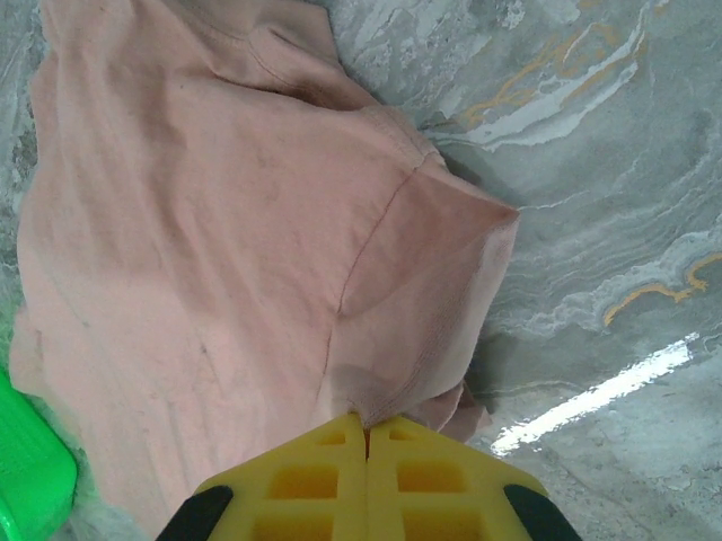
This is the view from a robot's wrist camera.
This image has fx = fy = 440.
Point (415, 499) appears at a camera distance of 6.2 cm.
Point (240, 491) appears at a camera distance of 6.3 cm.
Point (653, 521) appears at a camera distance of 19.7 cm.
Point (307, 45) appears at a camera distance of 20.0 cm.
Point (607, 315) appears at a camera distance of 17.8 cm.
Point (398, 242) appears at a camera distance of 20.6 cm.
